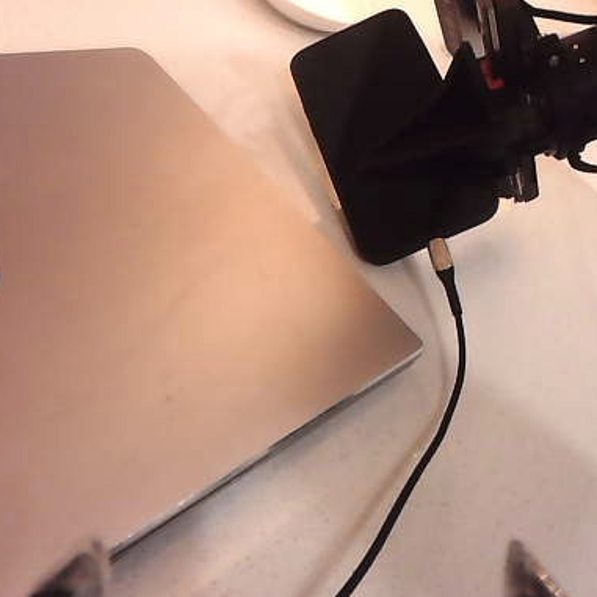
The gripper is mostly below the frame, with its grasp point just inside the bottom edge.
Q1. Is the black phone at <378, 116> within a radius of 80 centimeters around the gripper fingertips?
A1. yes

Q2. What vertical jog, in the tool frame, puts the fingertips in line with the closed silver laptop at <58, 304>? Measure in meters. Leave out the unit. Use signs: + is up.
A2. -0.049

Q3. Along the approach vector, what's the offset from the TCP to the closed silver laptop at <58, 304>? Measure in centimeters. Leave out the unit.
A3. 15.4

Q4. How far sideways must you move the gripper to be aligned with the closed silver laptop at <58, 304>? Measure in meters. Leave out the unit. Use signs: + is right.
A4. -0.102

